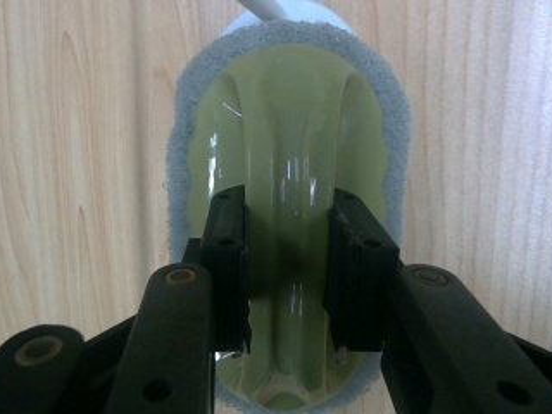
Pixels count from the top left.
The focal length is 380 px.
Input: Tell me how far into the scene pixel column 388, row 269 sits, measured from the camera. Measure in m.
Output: 0.078 m.
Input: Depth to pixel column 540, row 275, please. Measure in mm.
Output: 146 mm.
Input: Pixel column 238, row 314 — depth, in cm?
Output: 7.8 cm.
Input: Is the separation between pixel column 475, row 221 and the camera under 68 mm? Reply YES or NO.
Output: NO.
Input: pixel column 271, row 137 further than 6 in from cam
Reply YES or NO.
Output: NO.
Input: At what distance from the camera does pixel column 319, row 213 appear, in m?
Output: 0.094 m.
